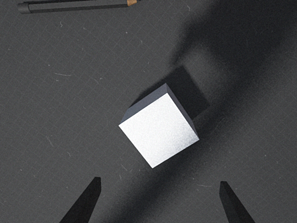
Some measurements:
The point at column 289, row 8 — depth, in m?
0.237 m.

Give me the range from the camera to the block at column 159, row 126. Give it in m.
0.223 m.

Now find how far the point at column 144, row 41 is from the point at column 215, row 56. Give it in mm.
86 mm.

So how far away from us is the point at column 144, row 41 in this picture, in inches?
10.1 in.

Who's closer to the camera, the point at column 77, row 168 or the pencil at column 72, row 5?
The pencil at column 72, row 5.

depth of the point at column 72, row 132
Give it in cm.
29.7 cm.

